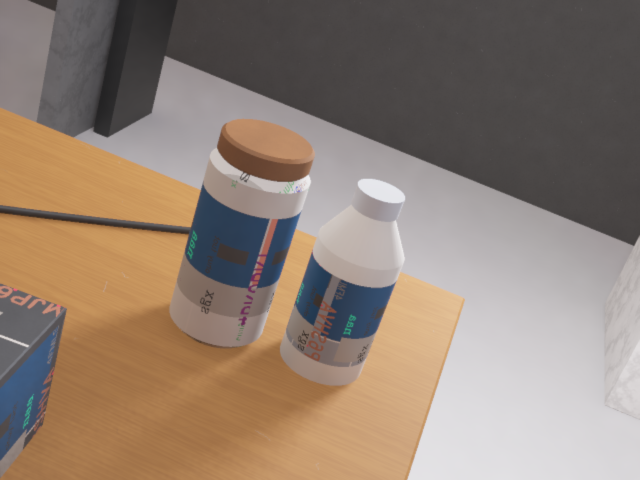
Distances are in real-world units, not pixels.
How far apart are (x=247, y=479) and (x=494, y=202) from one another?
2436 mm

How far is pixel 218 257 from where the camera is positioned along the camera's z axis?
1.836ft

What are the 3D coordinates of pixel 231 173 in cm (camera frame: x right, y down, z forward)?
(-5.1, -3.8, 54.1)

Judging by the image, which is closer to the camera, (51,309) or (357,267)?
(51,309)

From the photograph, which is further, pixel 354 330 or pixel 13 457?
pixel 354 330

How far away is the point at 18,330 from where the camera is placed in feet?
1.40

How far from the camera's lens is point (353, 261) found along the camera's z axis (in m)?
0.56

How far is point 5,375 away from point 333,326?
0.23m

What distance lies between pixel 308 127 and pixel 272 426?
2.45 m

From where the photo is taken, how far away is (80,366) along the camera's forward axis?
1.765 feet

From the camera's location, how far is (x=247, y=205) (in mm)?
542

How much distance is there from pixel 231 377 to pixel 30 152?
30.0cm

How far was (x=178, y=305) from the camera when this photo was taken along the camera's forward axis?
23.18 inches

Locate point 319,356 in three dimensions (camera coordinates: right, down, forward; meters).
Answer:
(0.000, 0.073, 0.585)

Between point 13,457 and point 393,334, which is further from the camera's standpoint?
point 393,334

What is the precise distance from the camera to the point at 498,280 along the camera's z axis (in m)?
2.38

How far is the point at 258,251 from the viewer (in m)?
0.56
